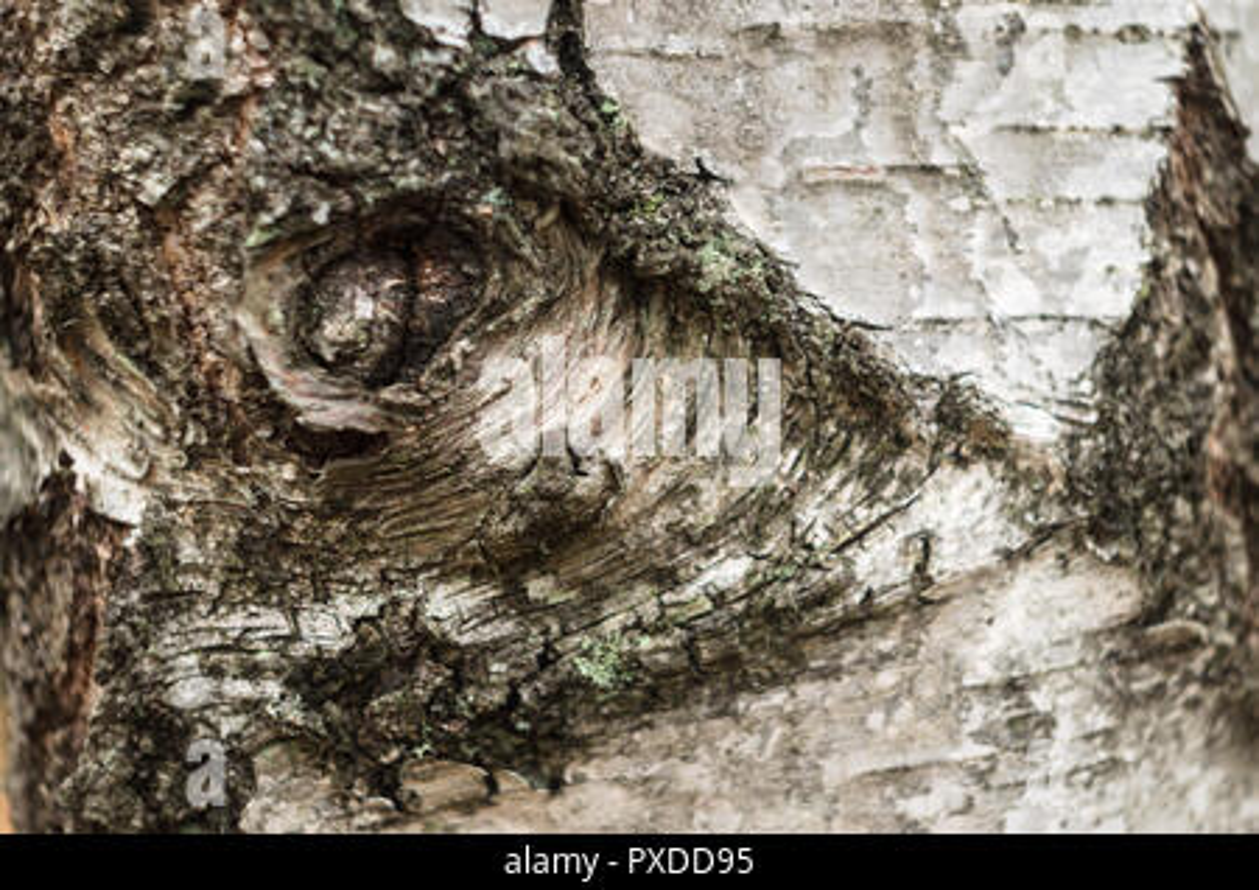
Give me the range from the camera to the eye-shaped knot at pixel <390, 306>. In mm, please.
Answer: Somewhere near 421 mm.
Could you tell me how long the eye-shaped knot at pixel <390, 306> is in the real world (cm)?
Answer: About 4.2 cm.
